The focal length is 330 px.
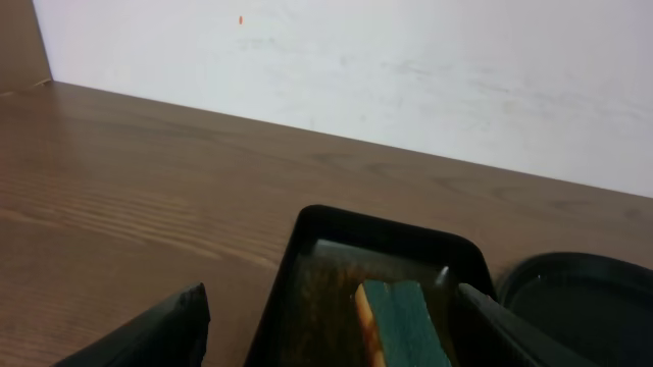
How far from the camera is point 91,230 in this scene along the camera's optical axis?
0.316 meters

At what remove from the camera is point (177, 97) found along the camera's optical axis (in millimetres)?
585

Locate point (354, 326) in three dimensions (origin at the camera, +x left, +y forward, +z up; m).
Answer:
(-0.021, 0.275, -0.119)

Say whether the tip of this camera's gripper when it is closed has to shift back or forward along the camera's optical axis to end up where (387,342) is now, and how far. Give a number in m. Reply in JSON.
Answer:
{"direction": "forward", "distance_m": 0.139}

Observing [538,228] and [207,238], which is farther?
[538,228]

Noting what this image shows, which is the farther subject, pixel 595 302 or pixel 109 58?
pixel 109 58

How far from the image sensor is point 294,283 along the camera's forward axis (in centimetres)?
30.2

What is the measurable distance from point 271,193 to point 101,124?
0.977 ft

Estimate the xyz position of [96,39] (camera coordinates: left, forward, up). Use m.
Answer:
(0.388, 0.546, 0.241)

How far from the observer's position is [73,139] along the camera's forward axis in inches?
17.66

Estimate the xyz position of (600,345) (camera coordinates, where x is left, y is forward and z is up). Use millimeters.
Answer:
(-251, 304, -149)

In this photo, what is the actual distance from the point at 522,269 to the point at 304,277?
0.757 feet

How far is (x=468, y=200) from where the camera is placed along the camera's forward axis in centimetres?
49.5

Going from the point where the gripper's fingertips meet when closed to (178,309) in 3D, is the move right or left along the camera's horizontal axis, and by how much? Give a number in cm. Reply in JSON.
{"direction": "left", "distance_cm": 3.3}

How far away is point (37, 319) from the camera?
237 mm

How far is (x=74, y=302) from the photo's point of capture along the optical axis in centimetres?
25.3

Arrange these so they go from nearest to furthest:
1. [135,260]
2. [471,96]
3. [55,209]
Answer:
[135,260] < [55,209] < [471,96]

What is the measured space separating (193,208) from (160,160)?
0.116 m

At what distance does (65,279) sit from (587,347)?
1.498ft

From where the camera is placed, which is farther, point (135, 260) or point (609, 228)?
point (609, 228)

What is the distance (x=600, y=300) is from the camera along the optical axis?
13.89 inches

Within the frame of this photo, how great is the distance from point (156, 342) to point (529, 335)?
0.071 m

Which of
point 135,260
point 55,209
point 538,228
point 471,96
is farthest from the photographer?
point 471,96

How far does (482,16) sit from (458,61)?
6.8 centimetres

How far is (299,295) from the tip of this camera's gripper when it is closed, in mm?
209

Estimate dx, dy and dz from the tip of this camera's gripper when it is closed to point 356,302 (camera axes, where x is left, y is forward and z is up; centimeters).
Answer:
(-2.4, 18.7, -6.7)

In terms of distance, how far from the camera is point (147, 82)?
0.576 m
